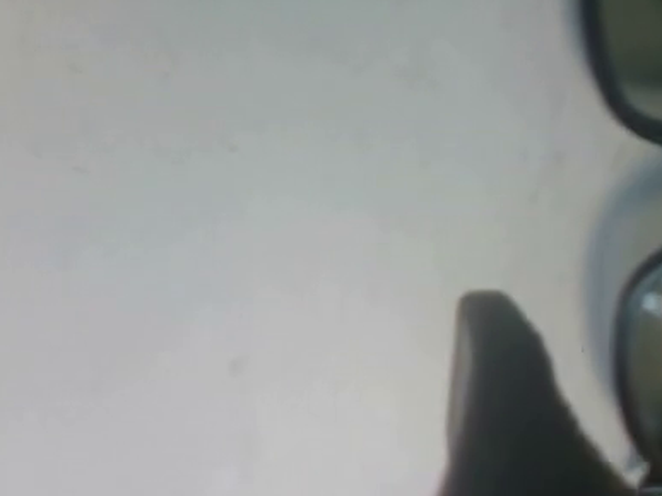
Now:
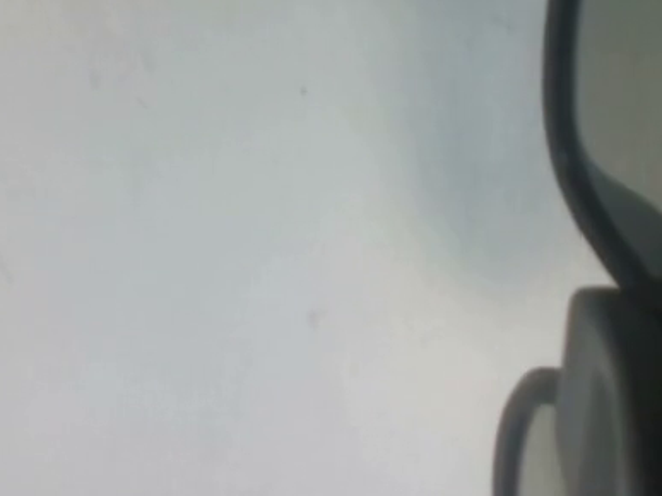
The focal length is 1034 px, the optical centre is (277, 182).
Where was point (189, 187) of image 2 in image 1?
[159, 231]
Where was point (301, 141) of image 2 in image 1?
[262, 179]
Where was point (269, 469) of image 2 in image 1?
out of view
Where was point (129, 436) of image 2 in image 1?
[108, 487]
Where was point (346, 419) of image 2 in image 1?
[317, 448]
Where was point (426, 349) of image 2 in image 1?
[387, 370]
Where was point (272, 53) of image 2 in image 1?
[231, 100]
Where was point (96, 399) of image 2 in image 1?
[75, 452]
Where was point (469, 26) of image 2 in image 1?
[405, 65]
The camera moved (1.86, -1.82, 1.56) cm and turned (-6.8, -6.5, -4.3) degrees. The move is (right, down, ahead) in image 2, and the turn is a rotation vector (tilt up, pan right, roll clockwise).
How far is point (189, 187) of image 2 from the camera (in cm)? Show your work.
Same point in image 1: (159, 231)
Lens distortion: small
With the camera's turn undone = (159, 231) rotated by (6.8, 6.5, 4.3) degrees = (278, 104)
Shift in x = 278 - 189 = 89 px
Pixels from centre = 278 - 277 = 1 px
Depth = (focal length * move right - pixels from centre * move ahead) / shift = (1034 * 1.86 - 1 * 1.56) / 89 = (1923.24 - 1.56) / 89 = 1921.68 / 89 = 21.6 cm
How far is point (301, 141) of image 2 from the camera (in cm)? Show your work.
Same point in image 1: (262, 179)
Lens distortion: small
With the camera's turn undone = (262, 179) rotated by (6.8, 6.5, 4.3) degrees = (385, 59)
Shift in x = 385 - 301 = 84 px
Pixels from centre = 385 - 277 = 108 px
Depth = (focal length * move right - pixels from centre * move ahead) / shift = (1034 * 1.86 - 108 * 1.56) / 84 = (1923.24 - 168.48) / 84 = 1754.76 / 84 = 20.9 cm
